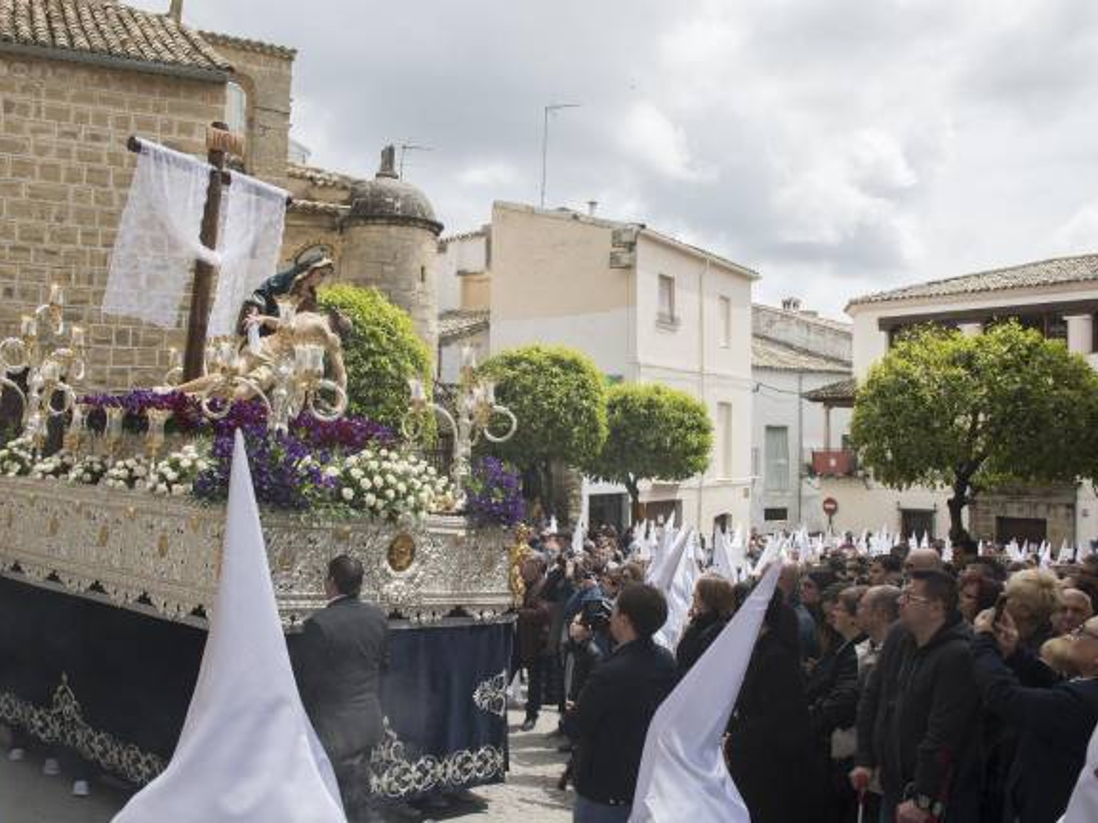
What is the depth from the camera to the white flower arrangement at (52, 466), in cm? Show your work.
Edge pixels: (32, 466), (72, 466)
Real span across the view ≈ 29.7 cm
Apparent span = 72 − 32 = 40 px
Focal length ≈ 1200 px
Distance = focal length × real span ÷ apparent span = 1200 × 29.7 ÷ 40 = 891.0 cm
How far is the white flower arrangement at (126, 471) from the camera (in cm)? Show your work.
Edge pixels: (102, 478), (149, 478)
Real span across the view ≈ 31.2 cm
Apparent span = 149 − 102 = 47 px
Distance = focal length × real span ÷ apparent span = 1200 × 31.2 ÷ 47 = 796.6 cm
